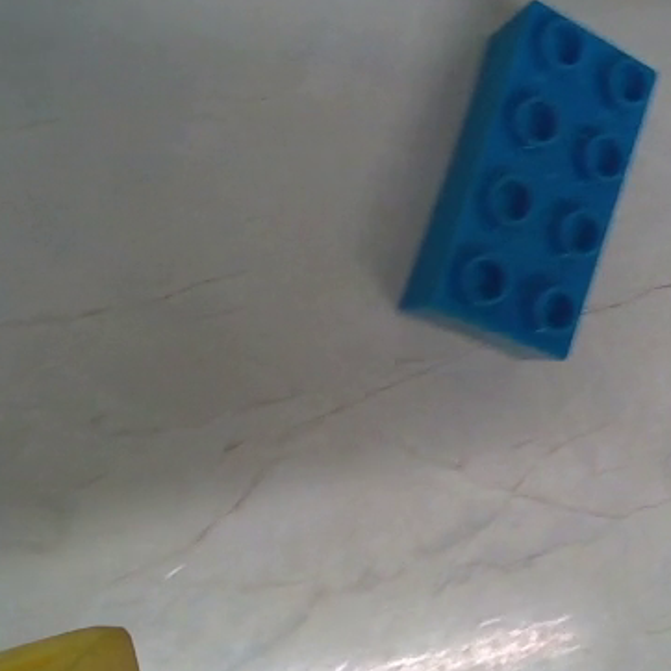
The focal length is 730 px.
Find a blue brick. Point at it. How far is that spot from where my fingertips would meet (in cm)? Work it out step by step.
Where the fingertips would meet: pixel (420, 668), depth ~ 9.3 cm
Blue brick: pixel (508, 256), depth ~ 14.0 cm
Forward = object depth - fingertip depth = 14.0 - 9.3 = 4.7 cm
Right of the fingertips ~ 1.8 cm
Down from the fingertips ~ -6.2 cm
Distance = sqrt(forward**2 + right**2 + down**2) = sqrt(4.7**2 + 1.8**2 + (-6.2)**2) = 8.0 cm
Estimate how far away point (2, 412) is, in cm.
13.0
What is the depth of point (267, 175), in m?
0.143
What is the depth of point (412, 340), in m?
0.156
